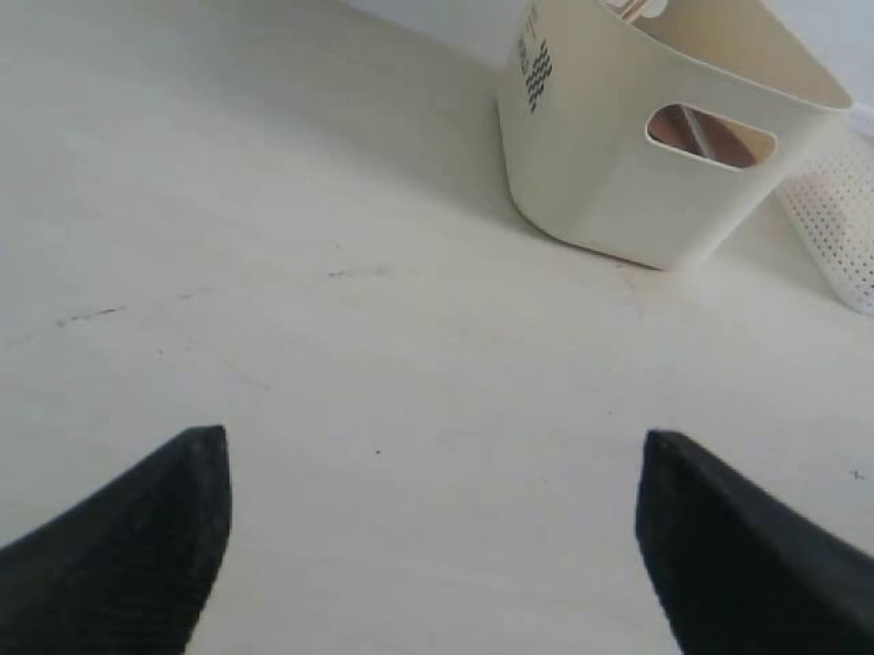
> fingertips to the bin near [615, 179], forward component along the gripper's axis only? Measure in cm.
30.8
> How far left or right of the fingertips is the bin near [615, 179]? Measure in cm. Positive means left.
-10.8
